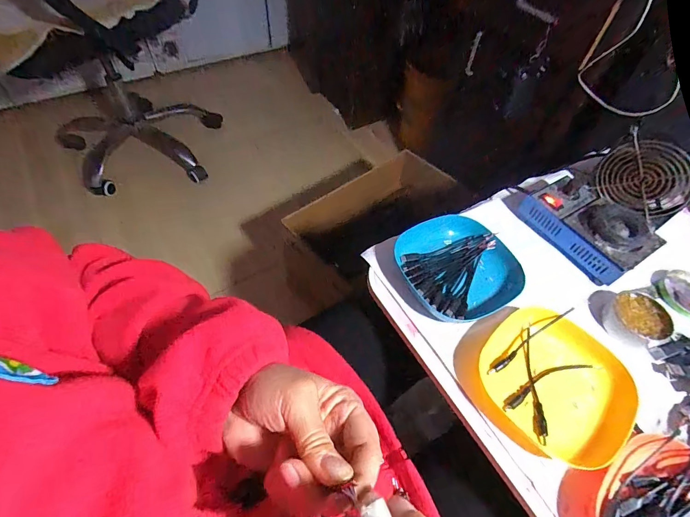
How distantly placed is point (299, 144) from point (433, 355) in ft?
4.509

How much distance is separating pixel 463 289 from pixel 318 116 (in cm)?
124.5

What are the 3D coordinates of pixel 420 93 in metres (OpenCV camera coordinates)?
(0.263, -0.579, 1.256)

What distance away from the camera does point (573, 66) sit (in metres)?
0.682

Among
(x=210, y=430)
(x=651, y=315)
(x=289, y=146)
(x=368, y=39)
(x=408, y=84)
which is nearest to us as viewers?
(x=210, y=430)

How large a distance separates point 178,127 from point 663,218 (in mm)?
1456

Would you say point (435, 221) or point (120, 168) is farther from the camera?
point (120, 168)

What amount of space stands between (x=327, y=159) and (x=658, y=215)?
1.281 metres

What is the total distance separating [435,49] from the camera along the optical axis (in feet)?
3.641

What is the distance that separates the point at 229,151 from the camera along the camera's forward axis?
4.962 feet

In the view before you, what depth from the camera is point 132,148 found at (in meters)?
1.272

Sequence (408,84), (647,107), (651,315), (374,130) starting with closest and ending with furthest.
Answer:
(651,315) → (647,107) → (408,84) → (374,130)

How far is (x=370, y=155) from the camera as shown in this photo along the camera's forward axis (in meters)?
1.507

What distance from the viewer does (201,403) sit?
22.3 cm

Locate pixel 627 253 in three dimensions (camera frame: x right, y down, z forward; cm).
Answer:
(34.4, -0.6, 43.8)

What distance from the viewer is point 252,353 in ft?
0.790

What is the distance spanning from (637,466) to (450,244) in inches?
11.17

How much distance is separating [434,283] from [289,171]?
132.0 cm

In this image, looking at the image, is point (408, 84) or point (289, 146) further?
point (289, 146)

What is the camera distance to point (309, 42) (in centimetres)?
122.0

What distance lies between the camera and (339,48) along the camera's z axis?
3.919ft

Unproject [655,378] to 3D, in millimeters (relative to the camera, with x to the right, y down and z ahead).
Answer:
(339, 132, 393)

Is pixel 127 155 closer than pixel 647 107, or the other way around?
pixel 647 107
